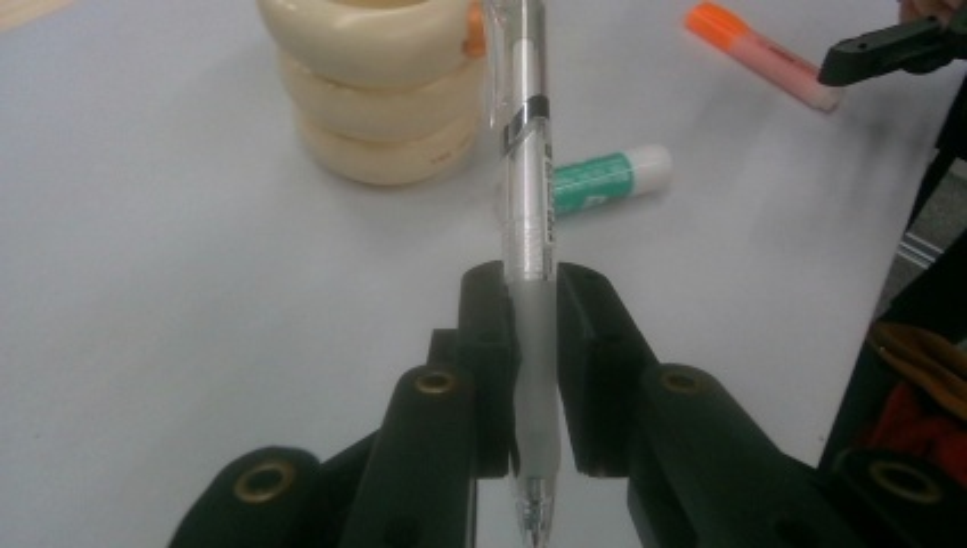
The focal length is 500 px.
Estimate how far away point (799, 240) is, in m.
0.281
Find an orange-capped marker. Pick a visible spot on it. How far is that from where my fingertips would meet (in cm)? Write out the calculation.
Where the fingertips would meet: pixel (526, 307), depth: about 11.4 cm
Orange-capped marker: pixel (760, 51), depth: about 34.5 cm
Ahead = object depth - fingertip depth = 34.5 - 11.4 = 23.1 cm
Right of the fingertips: about 18.5 cm
Down from the fingertips: about -16.4 cm
Straight-line distance = sqrt(ahead^2 + right^2 + down^2) = sqrt(23.1^2 + 18.5^2 + (-16.4)^2) = 33.8 cm
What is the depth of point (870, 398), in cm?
32.9
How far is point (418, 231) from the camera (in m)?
0.258
